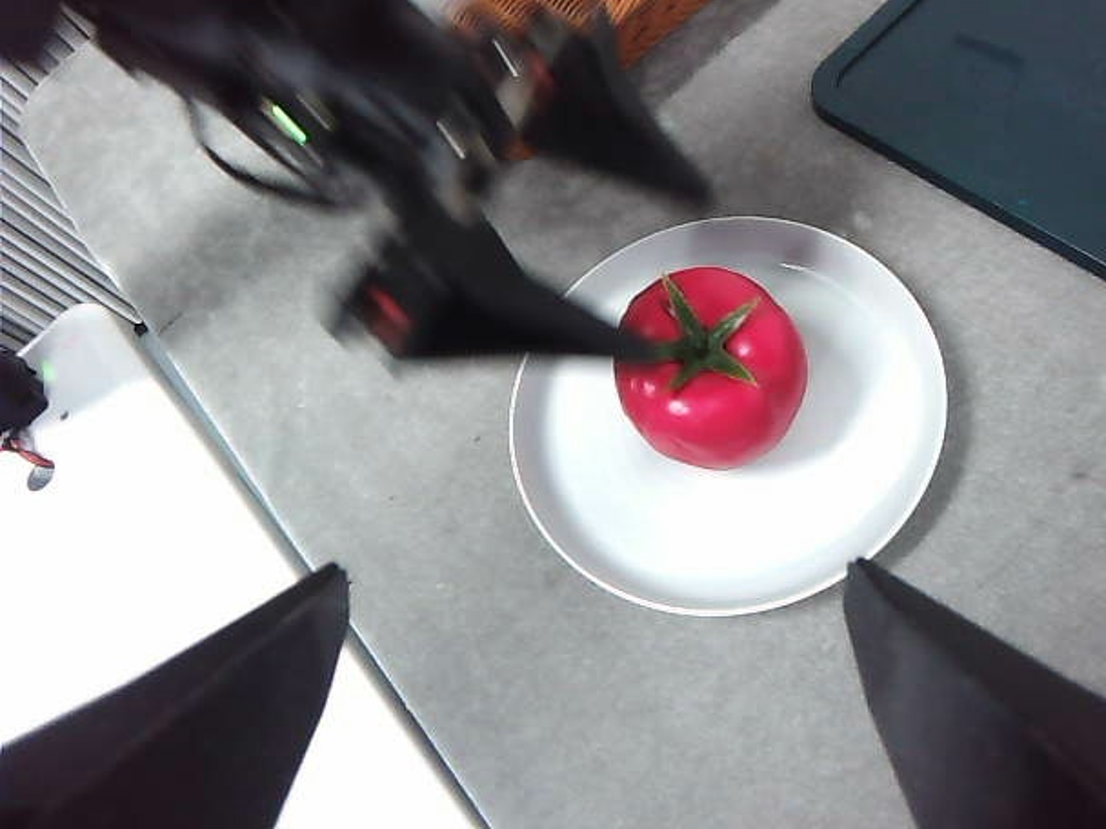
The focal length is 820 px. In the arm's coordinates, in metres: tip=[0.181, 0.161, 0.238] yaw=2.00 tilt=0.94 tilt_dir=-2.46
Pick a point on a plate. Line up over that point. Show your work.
Plate: pixel (684, 539)
Spot straight below the gripper: (784, 757)
Error right in the picture ≈ -0.031 m
Error up in the picture ≈ 0.082 m
Picture right, in the arm's axes = (cos(yaw), sin(yaw)) = (cos(2.00), sin(2.00)) = (-0.416, 0.909)
Picture up, in the arm's axes = (-sin(yaw), cos(yaw)) = (-0.909, -0.416)
Move = error right × picture right + error up × picture up = -0.031 × (-0.416, 0.909) + 0.082 × (-0.909, -0.416) = (-0.062, -0.062) m
New position = tip + move = (0.181, 0.161) + (-0.062, -0.062) = (0.119, 0.099) m
Distance to move = √((-0.062)² + (-0.062)²) = 0.088 m
Already lined up (within 0.02 m)? 0.088 ≥ 0.02, so no
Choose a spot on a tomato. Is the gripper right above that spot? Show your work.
Tomato: pixel (717, 400)
Spot straight below the gripper: (784, 757)
Error right in the picture ≈ -0.003 m
Error up in the picture ≈ 0.110 m
Picture right, in the arm's axes = (cos(yaw), sin(yaw)) = (cos(2.00), sin(2.00)) = (-0.416, 0.909)
Picture up, in the arm's axes = (-sin(yaw), cos(yaw)) = (-0.909, -0.416)
Move = error right × picture right + error up × picture up = -0.003 × (-0.416, 0.909) + 0.110 × (-0.909, -0.416) = (-0.099, -0.048) m
New position = tip + move = (0.181, 0.161) + (-0.099, -0.048) = (0.082, 0.113) m
Distance to move = √((-0.099)² + (-0.048)²) = 0.110 m
Lined up (within 0.02 m)? 0.110 ≥ 0.02, so no
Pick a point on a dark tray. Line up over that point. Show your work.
Dark tray: pixel (1008, 75)
Spot straight below the gripper: (784, 757)
Error right in the picture ≈ 0.137 m
Error up in the picture ≈ 0.290 m
Picture right, in the arm's axes = (cos(yaw), sin(yaw)) = (cos(2.00), sin(2.00)) = (-0.416, 0.909)
Picture up, in the arm's axes = (-sin(yaw), cos(yaw)) = (-0.909, -0.416)
Move = error right × picture right + error up × picture up = 0.137 × (-0.416, 0.909) + 0.290 × (-0.909, -0.416) = (-0.321, 0.004) m
New position = tip + move = (0.181, 0.161) + (-0.321, 0.004) = (-0.140, 0.165) m
Distance to move = √((-0.321)² + 0.004²) = 0.321 m
Already lined up (within 0.02 m)? 0.321 ≥ 0.02, so no
